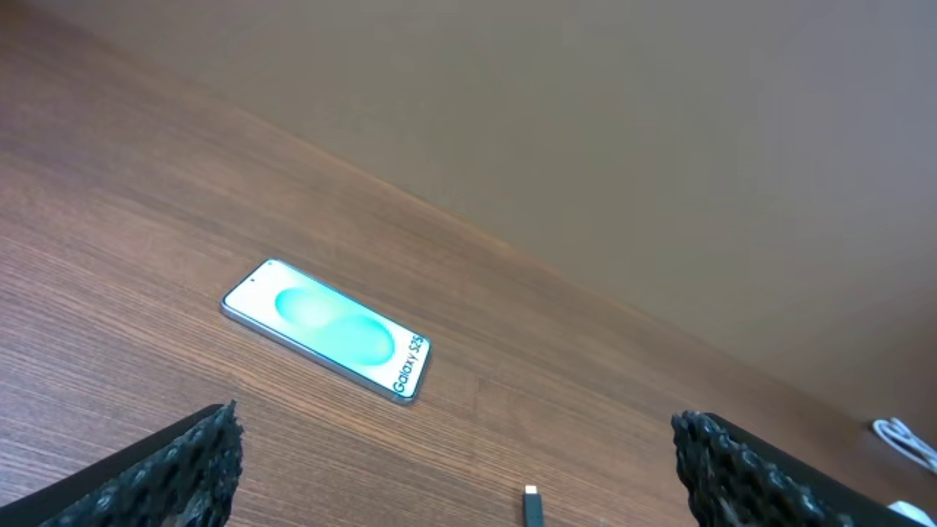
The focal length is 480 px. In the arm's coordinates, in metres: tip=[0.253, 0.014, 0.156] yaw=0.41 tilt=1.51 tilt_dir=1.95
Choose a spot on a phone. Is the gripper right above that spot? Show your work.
Phone: at (281, 302)
Going straight down, the gripper lands: below the picture
Error right in the picture ≈ -0.065 m
Error up in the picture ≈ 0.217 m
Picture right, in the arm's axes = (cos(yaw), sin(yaw)) = (cos(0.41), sin(0.41)) = (0.917, 0.399)
Picture up, in the arm's axes = (-sin(yaw), cos(yaw)) = (-0.399, 0.917)
Move = error right × picture right + error up × picture up = -0.065 × (0.917, 0.399) + 0.217 × (-0.399, 0.917) = (-0.146, 0.173) m
Goal = tip + move = (0.253, 0.014) + (-0.146, 0.173) = (0.107, 0.187) m
Length of the move = √((-0.146)² + 0.173²) = 0.226 m
Lined up (within 0.02 m)? 0.226 ≥ 0.02, so no
